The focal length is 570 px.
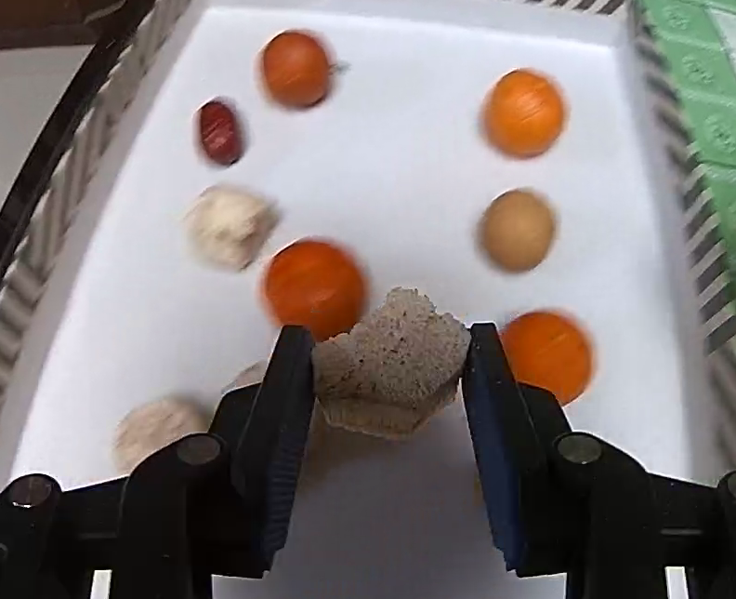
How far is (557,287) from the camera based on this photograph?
0.637ft

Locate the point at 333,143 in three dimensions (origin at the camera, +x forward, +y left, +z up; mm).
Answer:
(222, 14, 62)

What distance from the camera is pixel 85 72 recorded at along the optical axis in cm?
24.6

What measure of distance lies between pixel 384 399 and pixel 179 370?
0.092 m

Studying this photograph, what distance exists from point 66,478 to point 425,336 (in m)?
0.127

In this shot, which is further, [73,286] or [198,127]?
[198,127]

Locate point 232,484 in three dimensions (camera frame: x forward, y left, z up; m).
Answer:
(0.080, 0.020, -0.028)

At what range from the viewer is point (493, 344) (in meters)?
0.112

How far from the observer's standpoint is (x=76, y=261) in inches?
7.44

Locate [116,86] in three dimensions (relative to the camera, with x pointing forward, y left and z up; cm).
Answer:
(19.5, 9.9, 7.9)

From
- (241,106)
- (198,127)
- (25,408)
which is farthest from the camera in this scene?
(241,106)

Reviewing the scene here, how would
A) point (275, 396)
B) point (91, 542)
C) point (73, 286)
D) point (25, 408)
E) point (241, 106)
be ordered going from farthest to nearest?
point (241, 106) > point (73, 286) > point (25, 408) > point (275, 396) > point (91, 542)

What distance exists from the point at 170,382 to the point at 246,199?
0.213ft

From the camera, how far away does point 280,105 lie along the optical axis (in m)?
0.231

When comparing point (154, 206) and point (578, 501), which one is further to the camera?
point (154, 206)

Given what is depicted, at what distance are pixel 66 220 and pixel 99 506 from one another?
0.436 ft

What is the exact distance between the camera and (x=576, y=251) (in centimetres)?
20.1

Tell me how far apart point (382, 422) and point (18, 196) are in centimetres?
19.2

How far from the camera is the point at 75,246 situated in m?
0.186

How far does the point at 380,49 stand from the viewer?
24.8 cm

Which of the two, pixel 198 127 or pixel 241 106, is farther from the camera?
pixel 241 106

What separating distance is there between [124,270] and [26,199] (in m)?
0.067

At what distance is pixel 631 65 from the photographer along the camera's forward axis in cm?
23.4
